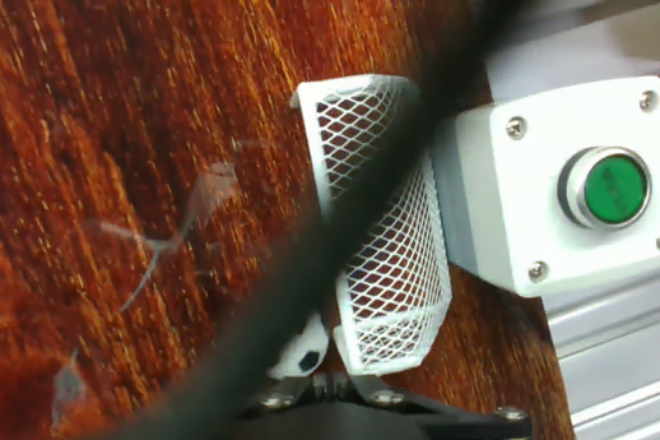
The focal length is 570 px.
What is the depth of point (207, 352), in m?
0.269
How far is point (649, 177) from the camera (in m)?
0.200
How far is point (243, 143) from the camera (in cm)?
26.0
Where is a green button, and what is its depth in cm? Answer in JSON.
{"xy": [614, 180], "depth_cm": 19.8}
